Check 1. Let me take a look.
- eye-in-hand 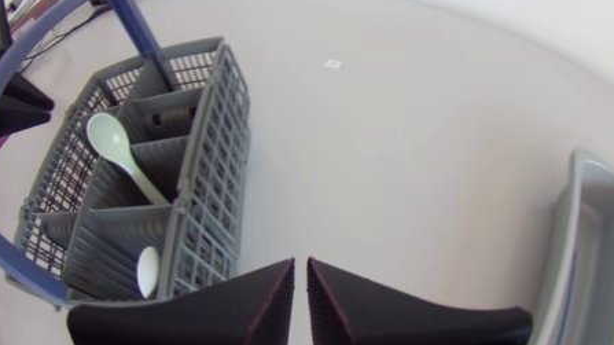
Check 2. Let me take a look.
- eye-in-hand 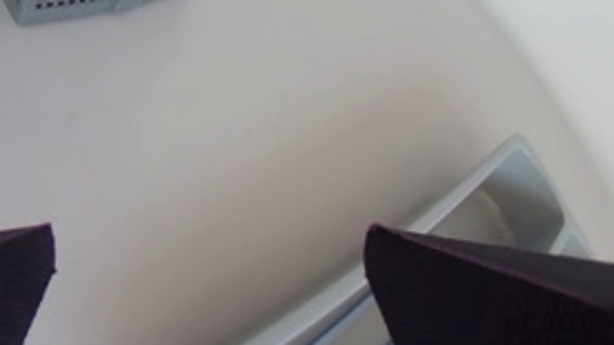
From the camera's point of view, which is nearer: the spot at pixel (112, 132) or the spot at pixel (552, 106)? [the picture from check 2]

For the spot at pixel (112, 132) versus the spot at pixel (552, 106), closer to the camera is the spot at pixel (112, 132).

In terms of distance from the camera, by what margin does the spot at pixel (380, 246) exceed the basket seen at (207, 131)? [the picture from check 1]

The spot at pixel (380, 246) is farther from the camera than the basket seen at (207, 131) by 1.8 inches.

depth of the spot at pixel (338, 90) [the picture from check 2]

Relative to the camera, the spot at pixel (338, 90) sits at a depth of 15.0 inches.

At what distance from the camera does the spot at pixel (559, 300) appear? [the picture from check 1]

The camera depth at the spot at pixel (559, 300) is 5.8 inches.

